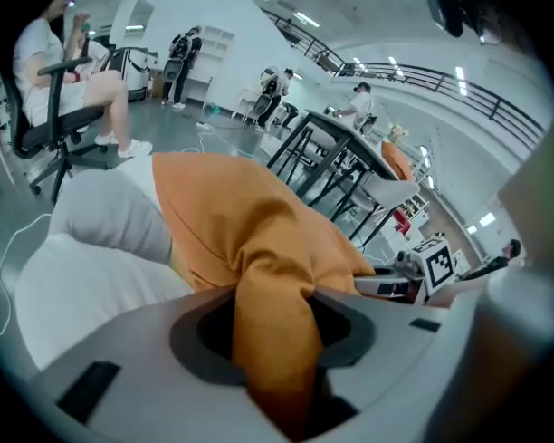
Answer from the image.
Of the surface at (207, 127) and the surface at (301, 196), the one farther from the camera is the surface at (207, 127).
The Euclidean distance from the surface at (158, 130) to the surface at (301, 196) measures 1.76 meters.
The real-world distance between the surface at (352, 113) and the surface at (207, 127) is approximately 2.13 meters.
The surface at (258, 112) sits 2.56 meters from the camera.
